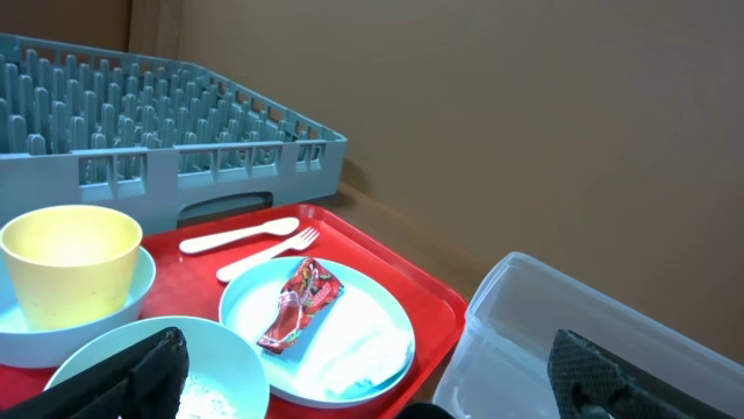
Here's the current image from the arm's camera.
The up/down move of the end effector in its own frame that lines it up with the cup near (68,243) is 6.5 centimetres down.
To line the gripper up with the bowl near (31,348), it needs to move 20.9 centimetres left.
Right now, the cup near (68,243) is 28.1 centimetres from the gripper tips.
